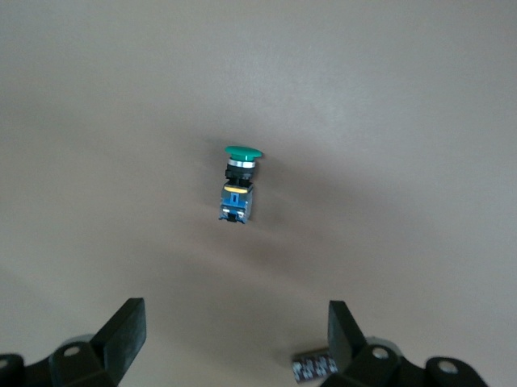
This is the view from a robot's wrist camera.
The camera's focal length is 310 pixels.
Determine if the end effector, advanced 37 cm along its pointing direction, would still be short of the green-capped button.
No.
